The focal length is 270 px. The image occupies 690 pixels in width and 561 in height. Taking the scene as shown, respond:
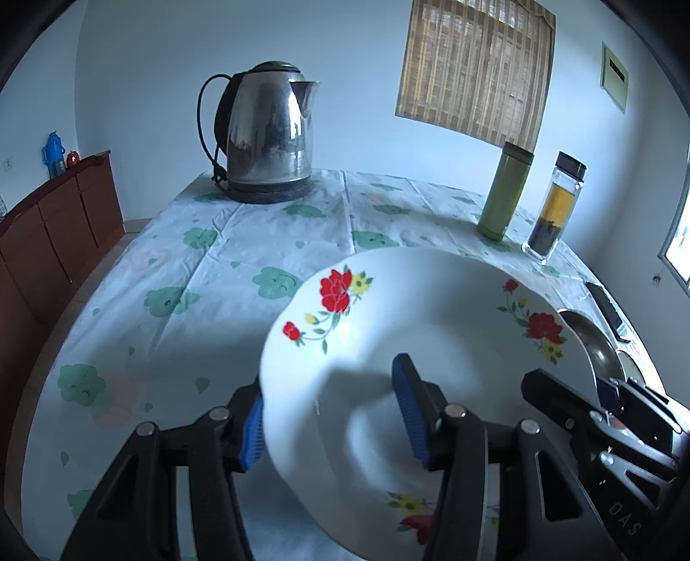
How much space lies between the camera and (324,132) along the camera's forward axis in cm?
142.9

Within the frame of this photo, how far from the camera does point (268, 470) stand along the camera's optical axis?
136mm

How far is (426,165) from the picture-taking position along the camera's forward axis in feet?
5.214

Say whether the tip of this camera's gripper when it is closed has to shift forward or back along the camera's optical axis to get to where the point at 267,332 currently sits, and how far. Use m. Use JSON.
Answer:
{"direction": "forward", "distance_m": 0.089}

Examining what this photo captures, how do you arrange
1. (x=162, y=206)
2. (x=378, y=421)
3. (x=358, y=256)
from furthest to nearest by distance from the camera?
(x=162, y=206) > (x=358, y=256) > (x=378, y=421)

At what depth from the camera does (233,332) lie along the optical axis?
0.215 m

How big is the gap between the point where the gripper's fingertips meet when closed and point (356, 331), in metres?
0.022

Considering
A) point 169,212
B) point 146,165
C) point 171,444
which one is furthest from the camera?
point 146,165

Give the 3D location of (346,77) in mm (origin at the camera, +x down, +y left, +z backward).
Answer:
(-1305, -58, -1179)

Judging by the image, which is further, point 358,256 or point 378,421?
point 358,256

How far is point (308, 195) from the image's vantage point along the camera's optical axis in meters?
0.450

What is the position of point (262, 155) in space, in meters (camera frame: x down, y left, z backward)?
(-0.228, 0.122, -0.377)

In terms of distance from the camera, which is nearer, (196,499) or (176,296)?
(196,499)

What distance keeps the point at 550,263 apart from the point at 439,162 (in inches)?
57.91

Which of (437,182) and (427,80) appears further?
(437,182)

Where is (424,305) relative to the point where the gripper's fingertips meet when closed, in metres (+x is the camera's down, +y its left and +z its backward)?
(-0.028, -0.055, -0.030)

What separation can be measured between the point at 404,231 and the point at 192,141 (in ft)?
5.723

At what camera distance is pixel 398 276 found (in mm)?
160

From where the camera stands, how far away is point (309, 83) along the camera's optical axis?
0.309 meters

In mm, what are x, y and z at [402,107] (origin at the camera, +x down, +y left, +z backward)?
(-1205, -419, -1341)

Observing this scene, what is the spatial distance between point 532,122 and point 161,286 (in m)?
2.366

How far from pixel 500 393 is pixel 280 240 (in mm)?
294

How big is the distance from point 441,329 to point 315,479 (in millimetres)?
117

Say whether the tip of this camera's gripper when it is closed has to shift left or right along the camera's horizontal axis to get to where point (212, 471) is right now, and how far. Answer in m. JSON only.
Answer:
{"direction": "left", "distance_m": 0.031}

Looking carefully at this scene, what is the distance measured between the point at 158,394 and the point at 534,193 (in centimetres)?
254.4

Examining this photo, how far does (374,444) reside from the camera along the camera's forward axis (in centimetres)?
10.9

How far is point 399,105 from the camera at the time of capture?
52.65 inches
